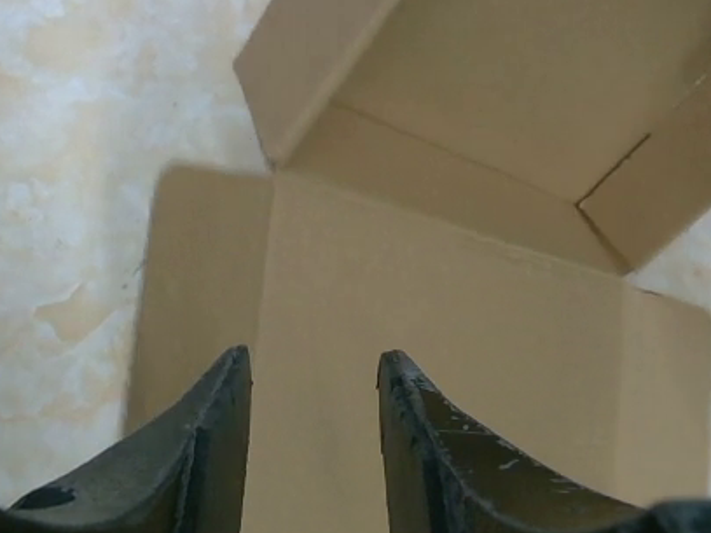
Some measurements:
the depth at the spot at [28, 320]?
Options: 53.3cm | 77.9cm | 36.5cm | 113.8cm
36.5cm

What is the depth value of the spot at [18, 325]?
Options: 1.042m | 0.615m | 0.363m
0.363m

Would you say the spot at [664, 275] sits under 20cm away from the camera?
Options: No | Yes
No

